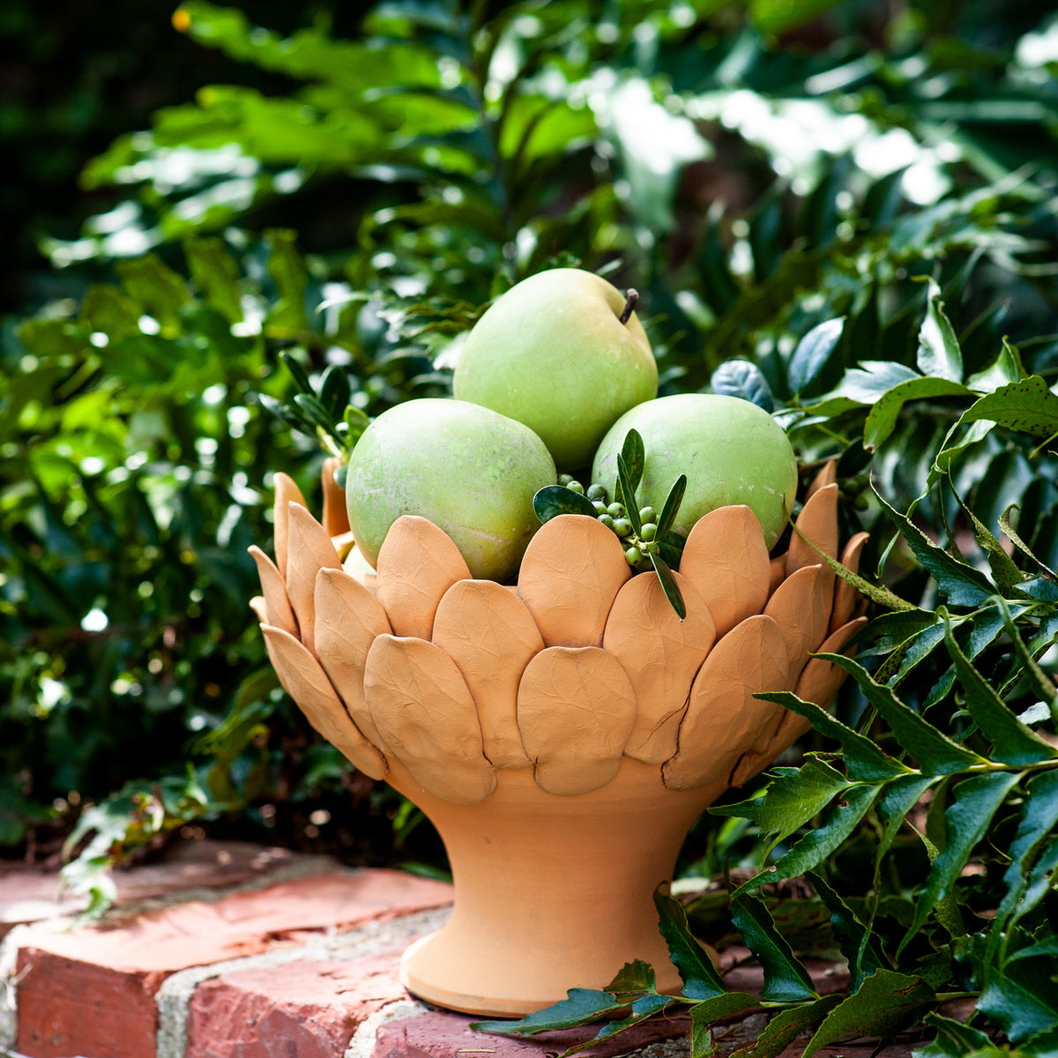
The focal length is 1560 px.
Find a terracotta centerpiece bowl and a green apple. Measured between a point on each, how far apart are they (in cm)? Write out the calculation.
Terracotta centerpiece bowl: at (551, 715), depth ≈ 60.4 cm
Green apple: at (449, 480), depth ≈ 62.3 cm
Offset in the image plane ≈ 10.0 cm
Depth offset = 62.3 - 60.4 = 1.9 cm
Distance = √(offset in the image plane² + depth offset²) = √(10.0² + 1.9²) = 10.2 cm
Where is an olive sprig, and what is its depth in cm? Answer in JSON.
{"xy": [626, 517], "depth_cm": 61.8}
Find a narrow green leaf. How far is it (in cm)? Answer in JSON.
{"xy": [959, 839], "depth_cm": 52.7}
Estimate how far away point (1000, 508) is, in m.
0.810
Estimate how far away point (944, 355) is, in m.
0.674
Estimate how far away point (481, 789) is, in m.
0.632
